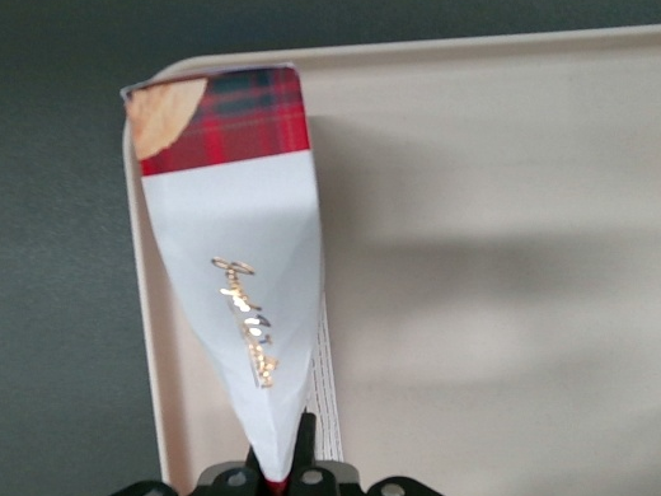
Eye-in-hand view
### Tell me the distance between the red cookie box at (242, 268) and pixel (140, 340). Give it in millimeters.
Roughly 117 mm in a straight line.

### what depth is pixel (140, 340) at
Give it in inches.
Close to 8.2 in.

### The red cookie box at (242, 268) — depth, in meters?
Estimated at 0.116 m.

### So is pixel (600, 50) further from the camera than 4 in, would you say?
Yep.

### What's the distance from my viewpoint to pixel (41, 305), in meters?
It's about 0.206 m away.

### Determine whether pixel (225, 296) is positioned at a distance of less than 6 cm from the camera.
Nope.

